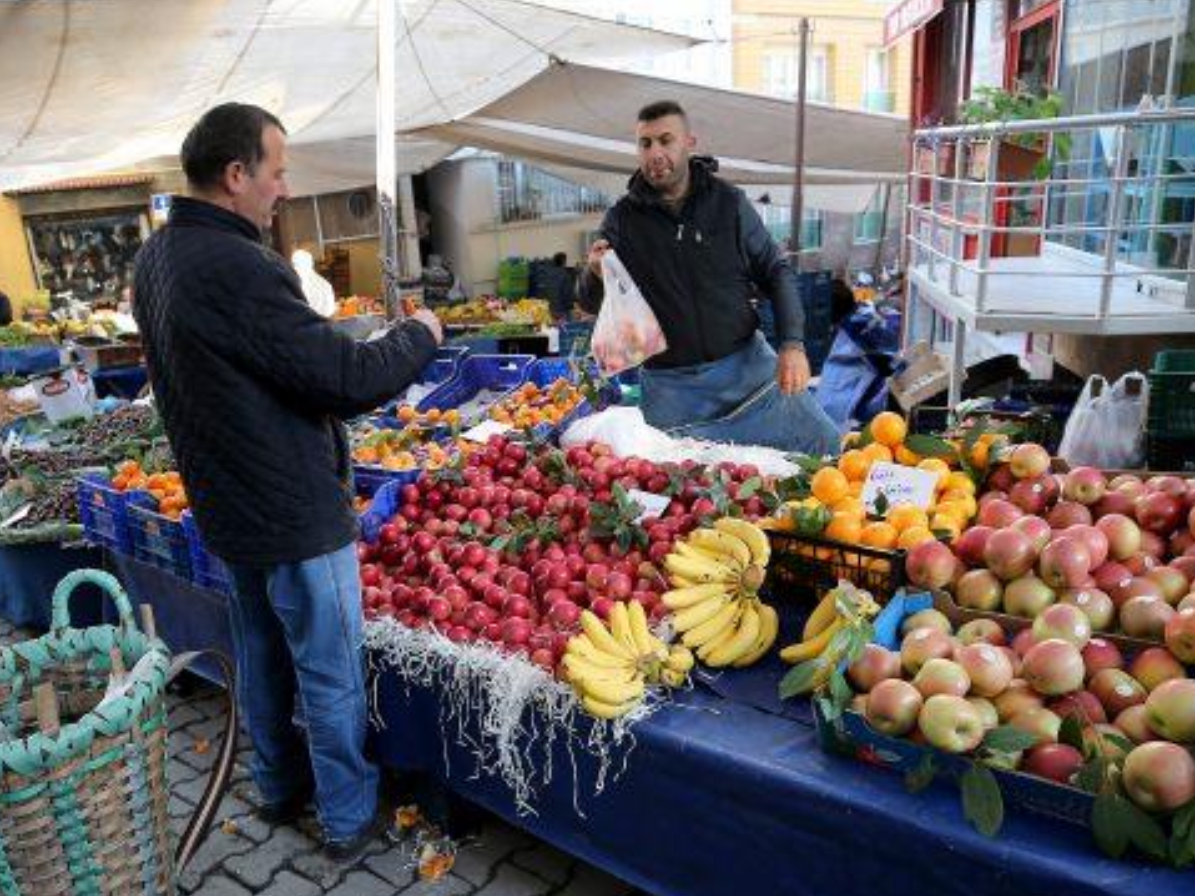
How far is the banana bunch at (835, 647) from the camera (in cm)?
222.4
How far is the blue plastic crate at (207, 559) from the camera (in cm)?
364.1
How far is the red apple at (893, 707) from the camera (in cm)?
192.5
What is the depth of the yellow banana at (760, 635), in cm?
258.0
